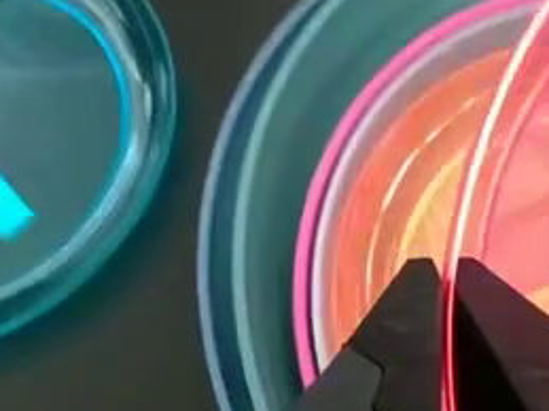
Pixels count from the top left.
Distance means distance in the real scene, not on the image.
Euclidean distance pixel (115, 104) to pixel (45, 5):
0.05 m
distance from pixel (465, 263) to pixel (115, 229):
0.15 m
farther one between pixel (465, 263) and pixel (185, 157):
pixel (185, 157)
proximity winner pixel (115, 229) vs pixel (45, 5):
pixel (115, 229)
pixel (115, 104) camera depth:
0.24 m
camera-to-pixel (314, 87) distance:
0.22 m
